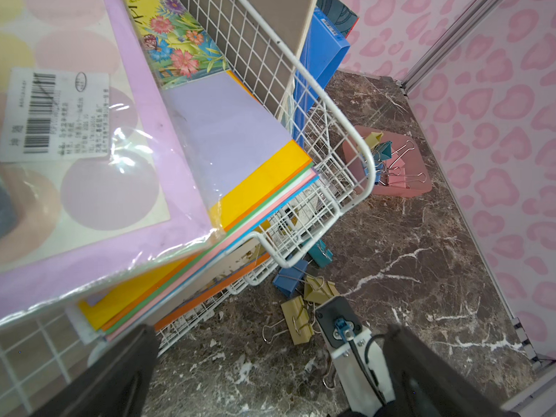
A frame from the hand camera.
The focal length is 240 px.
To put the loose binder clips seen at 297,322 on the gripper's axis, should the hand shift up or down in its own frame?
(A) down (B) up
(A) down
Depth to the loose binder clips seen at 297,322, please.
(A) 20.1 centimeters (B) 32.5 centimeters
(B) 32.5 centimeters
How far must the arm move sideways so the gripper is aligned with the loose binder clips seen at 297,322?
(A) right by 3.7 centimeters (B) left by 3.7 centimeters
(A) right by 3.7 centimeters
